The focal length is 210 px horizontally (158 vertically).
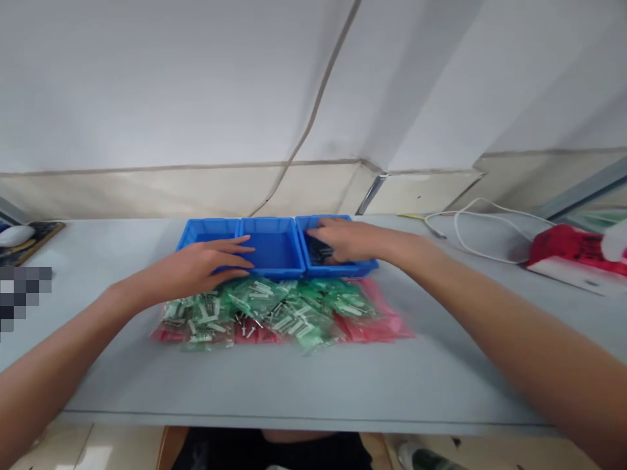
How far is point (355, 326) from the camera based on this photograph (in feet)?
0.875

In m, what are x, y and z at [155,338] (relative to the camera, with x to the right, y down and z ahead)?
(-0.191, 0.173, 0.213)

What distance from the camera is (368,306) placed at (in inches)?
11.53

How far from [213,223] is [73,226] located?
1.070 feet

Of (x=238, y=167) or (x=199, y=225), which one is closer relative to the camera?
(x=199, y=225)

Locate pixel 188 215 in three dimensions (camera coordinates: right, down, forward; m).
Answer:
(-0.325, -0.069, 0.479)

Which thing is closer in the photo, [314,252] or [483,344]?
[483,344]

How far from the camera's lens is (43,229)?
28.5 centimetres

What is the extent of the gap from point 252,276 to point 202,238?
0.177 m

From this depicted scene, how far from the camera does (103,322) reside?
140 millimetres

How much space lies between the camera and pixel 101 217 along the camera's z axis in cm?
40.2

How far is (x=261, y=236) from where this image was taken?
15.45 inches

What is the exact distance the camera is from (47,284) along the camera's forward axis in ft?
0.756

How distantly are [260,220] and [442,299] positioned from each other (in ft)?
0.907

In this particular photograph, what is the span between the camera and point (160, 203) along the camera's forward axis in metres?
0.429

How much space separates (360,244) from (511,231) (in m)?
0.392

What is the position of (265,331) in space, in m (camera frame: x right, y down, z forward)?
(-0.058, 0.157, 0.247)

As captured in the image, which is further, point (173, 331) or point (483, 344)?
point (483, 344)

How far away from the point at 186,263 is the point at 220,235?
0.208 meters

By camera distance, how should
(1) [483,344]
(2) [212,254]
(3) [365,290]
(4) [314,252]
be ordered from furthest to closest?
(4) [314,252] → (3) [365,290] → (1) [483,344] → (2) [212,254]

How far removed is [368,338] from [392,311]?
0.211 ft

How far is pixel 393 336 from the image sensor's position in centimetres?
28.8

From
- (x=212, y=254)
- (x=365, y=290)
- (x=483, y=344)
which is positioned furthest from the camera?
(x=365, y=290)
